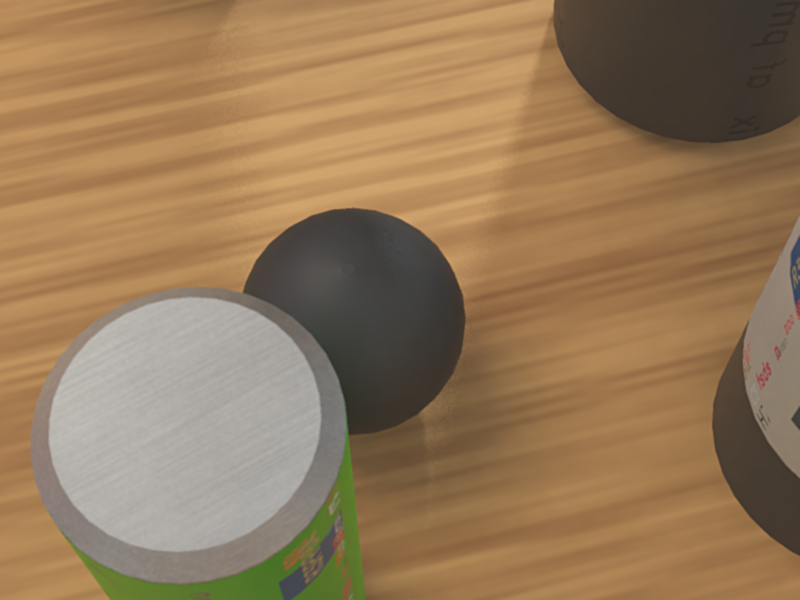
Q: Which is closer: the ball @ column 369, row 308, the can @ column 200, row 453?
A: can
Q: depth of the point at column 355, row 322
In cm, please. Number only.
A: 33.7
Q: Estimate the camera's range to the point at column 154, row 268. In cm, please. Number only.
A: 40.4
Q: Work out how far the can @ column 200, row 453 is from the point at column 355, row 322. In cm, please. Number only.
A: 10.3
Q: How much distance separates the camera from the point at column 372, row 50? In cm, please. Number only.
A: 43.6
